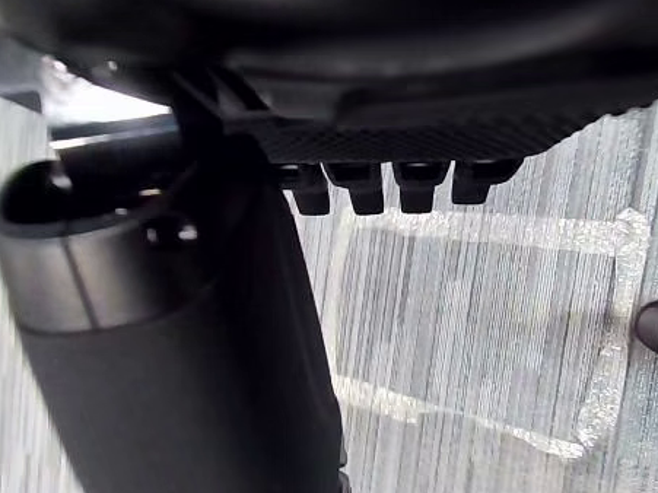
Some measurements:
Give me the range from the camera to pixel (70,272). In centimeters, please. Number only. 4.4
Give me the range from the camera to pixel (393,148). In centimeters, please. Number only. 6.7
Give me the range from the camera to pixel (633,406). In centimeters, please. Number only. 45.9
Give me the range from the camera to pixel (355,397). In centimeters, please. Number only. 65.7
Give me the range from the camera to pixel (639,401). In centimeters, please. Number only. 45.7
